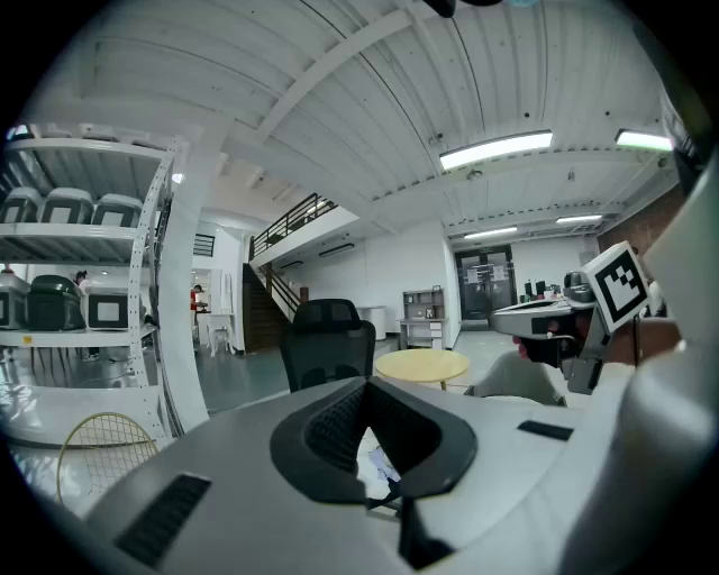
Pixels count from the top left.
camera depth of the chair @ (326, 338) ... 0.84 m
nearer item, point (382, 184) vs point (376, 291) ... Point (382, 184)
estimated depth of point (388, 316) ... 3.75 m
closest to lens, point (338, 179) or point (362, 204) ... Point (338, 179)
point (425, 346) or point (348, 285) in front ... Point (425, 346)
